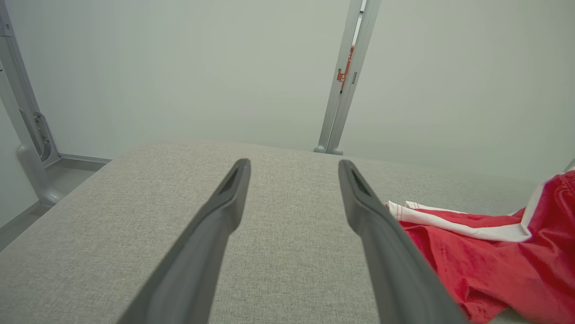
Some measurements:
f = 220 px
the spot at pixel (124,129) camera range (centimetres): 75.8
depth of the spot at pixel (190,105) (centimetres): 71.6
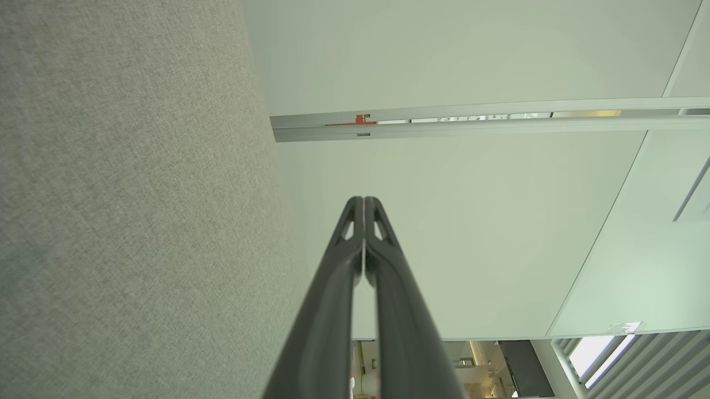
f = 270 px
the spot at pixel (189,320) camera range (centimetres): 20.1
depth of the spot at pixel (502,227) (centimetres): 82.8
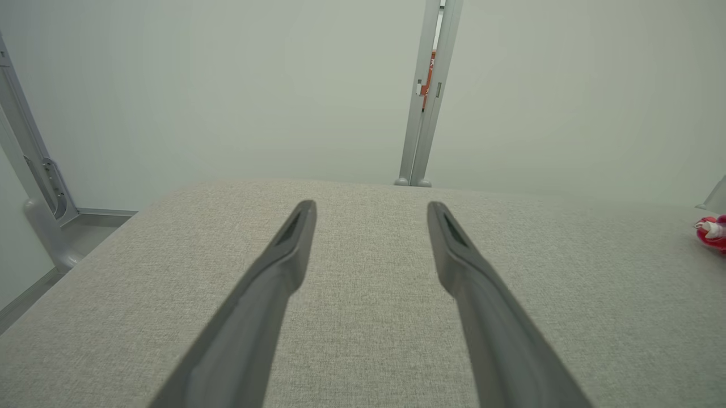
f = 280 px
the spot at pixel (84,116) camera range (centimetres): 68.6
depth of the spot at pixel (231,18) (centimetres): 59.4
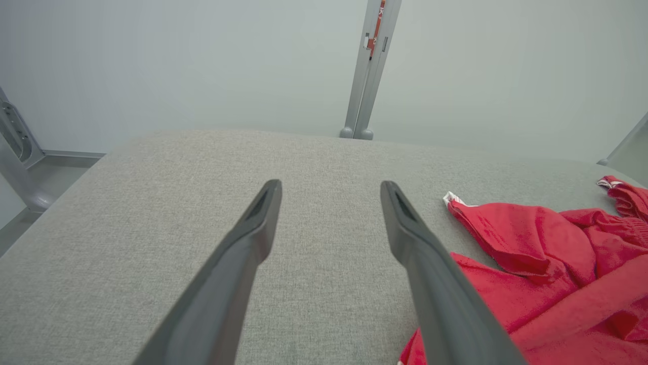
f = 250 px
the spot at pixel (125,242) camera range (centimetres): 24.2
depth of the spot at pixel (467,50) (centimetres): 63.9
